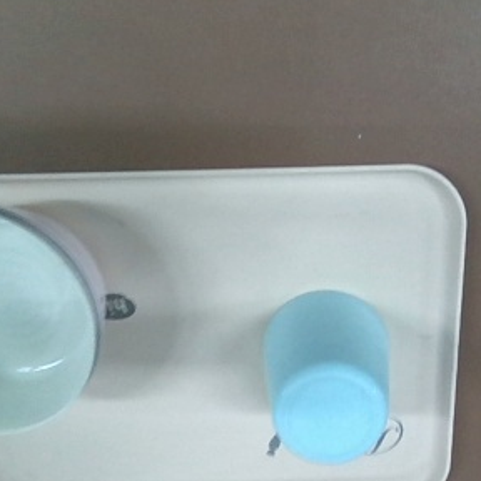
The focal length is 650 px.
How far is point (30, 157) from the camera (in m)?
0.341
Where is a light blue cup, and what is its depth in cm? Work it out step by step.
Position in the image: (328, 339)
Opposite edges: (268, 377), (388, 377)
Size in pixels = 388 − 268 = 120 px
True size ≈ 6.0 cm
Depth = focal length × true size / size in pixels = 650 × 6.0 / 120 = 32.5 cm
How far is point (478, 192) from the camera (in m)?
0.355
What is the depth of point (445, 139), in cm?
34.3
